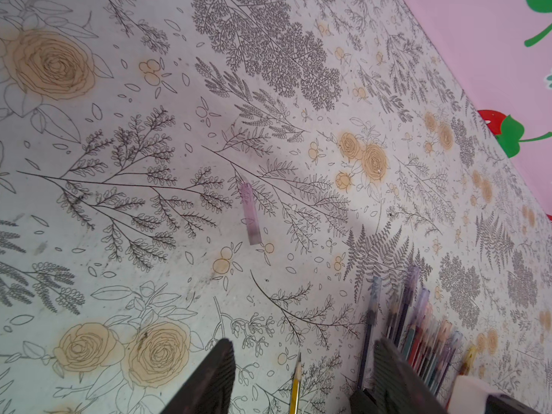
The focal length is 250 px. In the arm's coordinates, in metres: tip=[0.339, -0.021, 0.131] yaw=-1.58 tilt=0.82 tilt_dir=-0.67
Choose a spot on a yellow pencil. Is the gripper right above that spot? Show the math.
Yellow pencil: at (294, 394)
Spot straight below the gripper: (221, 294)
Offset right in the picture ≈ 0.065 m
Offset up in the picture ≈ -0.084 m
Picture right, in the arm's axes = (cos(yaw), sin(yaw)) = (cos(-1.58), sin(-1.58)) = (-0.009, -1.000)
Picture up, in the arm's axes = (-sin(yaw), cos(yaw)) = (1.000, -0.009)
Move = offset right · picture right + offset up · picture up = 0.065 · (-0.009, -1.000) + (-0.084) · (1.000, -0.009) = (-0.085, -0.064) m
Goal = tip + move = (0.339, -0.021) + (-0.085, -0.064) = (0.254, -0.085) m
Length of the move = √((-0.085)² + (-0.064)²) = 0.106 m
Lined up (within 0.02 m)? 0.106 ≥ 0.02, so no
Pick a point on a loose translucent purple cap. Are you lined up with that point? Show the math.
Loose translucent purple cap: at (250, 214)
Spot straight below the gripper: (221, 294)
Offset right in the picture ≈ 0.020 m
Offset up in the picture ≈ 0.058 m
Picture right, in the arm's axes = (cos(yaw), sin(yaw)) = (cos(-1.58), sin(-1.58)) = (-0.009, -1.000)
Picture up, in the arm's axes = (-sin(yaw), cos(yaw)) = (1.000, -0.009)
Move = offset right · picture right + offset up · picture up = 0.020 · (-0.009, -1.000) + 0.058 · (1.000, -0.009) = (0.058, -0.021) m
Goal = tip + move = (0.339, -0.021) + (0.058, -0.021) = (0.397, -0.042) m
Length of the move = √(0.058² + (-0.021)²) = 0.062 m
Lined up (within 0.02 m)? 0.062 ≥ 0.02, so no
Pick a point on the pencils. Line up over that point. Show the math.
Pencils: at (424, 337)
Spot straight below the gripper: (221, 294)
Offset right in the picture ≈ 0.248 m
Offset up in the picture ≈ -0.073 m
Picture right, in the arm's axes = (cos(yaw), sin(yaw)) = (cos(-1.58), sin(-1.58)) = (-0.009, -1.000)
Picture up, in the arm's axes = (-sin(yaw), cos(yaw)) = (1.000, -0.009)
Move = offset right · picture right + offset up · picture up = 0.248 · (-0.009, -1.000) + (-0.073) · (1.000, -0.009) = (-0.075, -0.247) m
Goal = tip + move = (0.339, -0.021) + (-0.075, -0.247) = (0.264, -0.268) m
Length of the move = √((-0.075)² + (-0.247)²) = 0.258 m
Lined up to begin with (within 0.02 m)? 0.258 ≥ 0.02, so no
